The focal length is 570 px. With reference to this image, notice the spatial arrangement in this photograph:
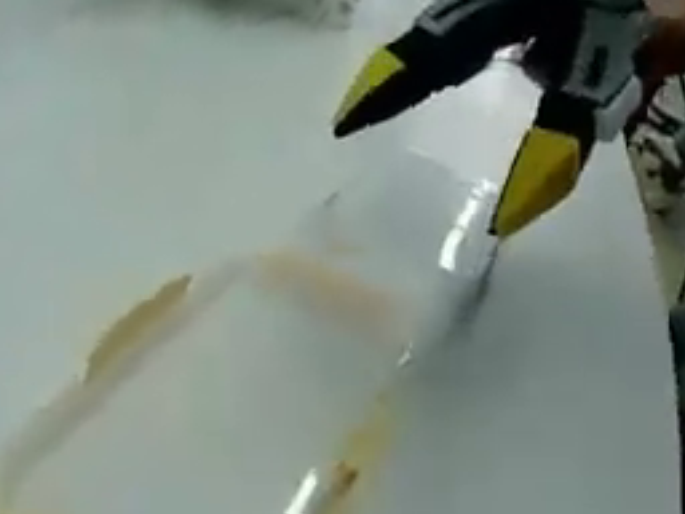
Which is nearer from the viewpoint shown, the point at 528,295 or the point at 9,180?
the point at 9,180

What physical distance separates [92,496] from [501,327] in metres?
0.233

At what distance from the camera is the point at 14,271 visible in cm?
24.0

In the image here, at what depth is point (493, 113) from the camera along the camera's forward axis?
0.651 metres

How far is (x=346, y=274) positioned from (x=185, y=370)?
4.49 inches

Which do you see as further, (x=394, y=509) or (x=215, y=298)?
(x=215, y=298)

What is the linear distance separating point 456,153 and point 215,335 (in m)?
0.330

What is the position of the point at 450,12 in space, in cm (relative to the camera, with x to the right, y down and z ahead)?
(5.7, -12.1, 26.0)

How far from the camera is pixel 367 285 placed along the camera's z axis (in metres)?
0.308

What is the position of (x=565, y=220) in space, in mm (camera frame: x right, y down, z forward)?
(196, -35, 467)

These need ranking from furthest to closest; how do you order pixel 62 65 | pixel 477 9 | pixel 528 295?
pixel 62 65 > pixel 528 295 > pixel 477 9

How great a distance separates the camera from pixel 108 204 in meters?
0.302

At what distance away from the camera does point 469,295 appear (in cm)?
32.9

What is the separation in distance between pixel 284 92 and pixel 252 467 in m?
0.391

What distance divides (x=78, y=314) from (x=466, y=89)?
0.601 meters

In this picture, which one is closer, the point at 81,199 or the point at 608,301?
the point at 81,199

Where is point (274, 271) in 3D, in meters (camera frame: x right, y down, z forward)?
(-0.035, 0.008, 0.293)

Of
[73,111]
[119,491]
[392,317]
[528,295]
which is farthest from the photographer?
[73,111]

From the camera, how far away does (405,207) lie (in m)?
0.391

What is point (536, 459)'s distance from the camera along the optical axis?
0.242m

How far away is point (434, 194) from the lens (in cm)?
42.3

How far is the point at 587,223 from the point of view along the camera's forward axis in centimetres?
47.8

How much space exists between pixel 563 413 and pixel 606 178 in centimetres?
42.7
